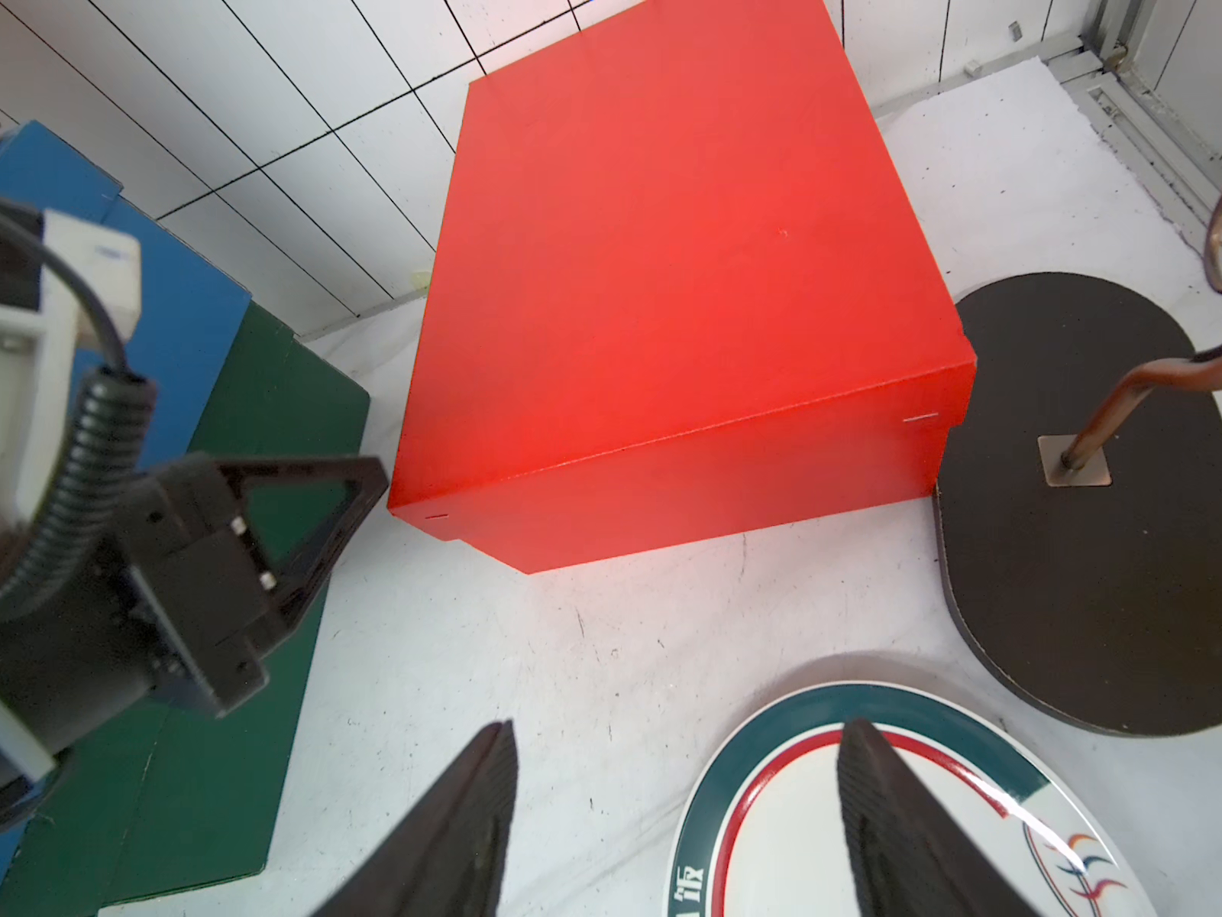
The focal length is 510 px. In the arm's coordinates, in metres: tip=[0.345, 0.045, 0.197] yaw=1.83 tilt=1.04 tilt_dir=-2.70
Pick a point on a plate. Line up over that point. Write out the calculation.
Plate: at (794, 700)
Going straight down, the gripper lands at: (791, 776)
Error right in the image ≈ 0.005 m
Error up in the image ≈ 0.029 m
Image right, in the arm's axes = (cos(yaw), sin(yaw)) = (cos(1.83), sin(1.83)) = (-0.256, 0.967)
Image up, in the arm's axes = (-sin(yaw), cos(yaw)) = (-0.967, -0.256)
Move = error right · image right + error up · image up = 0.005 · (-0.256, 0.967) + 0.029 · (-0.967, -0.256) = (-0.029, -0.003) m
New position = tip + move = (0.345, 0.045) + (-0.029, -0.003) = (0.316, 0.042) m
Length of the move = √((-0.029)² + (-0.003)²) = 0.029 m
Lined up to begin with (within 0.02 m)? 0.029 ≥ 0.02, so no
